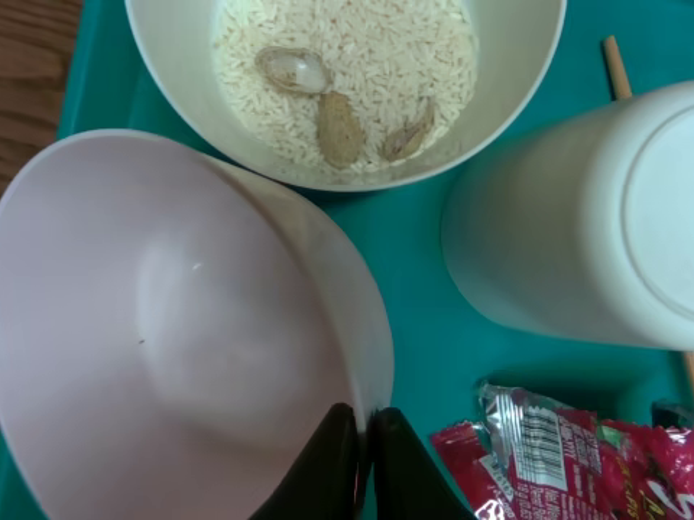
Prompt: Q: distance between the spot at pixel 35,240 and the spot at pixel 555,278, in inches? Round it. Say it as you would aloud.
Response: five inches

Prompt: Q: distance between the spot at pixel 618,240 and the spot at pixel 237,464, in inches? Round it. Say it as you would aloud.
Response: four inches

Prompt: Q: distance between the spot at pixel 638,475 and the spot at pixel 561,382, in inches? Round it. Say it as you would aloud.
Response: two inches

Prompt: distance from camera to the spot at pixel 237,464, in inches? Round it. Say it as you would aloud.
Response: five inches

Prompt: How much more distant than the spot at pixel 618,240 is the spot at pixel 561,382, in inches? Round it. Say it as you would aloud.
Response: three inches

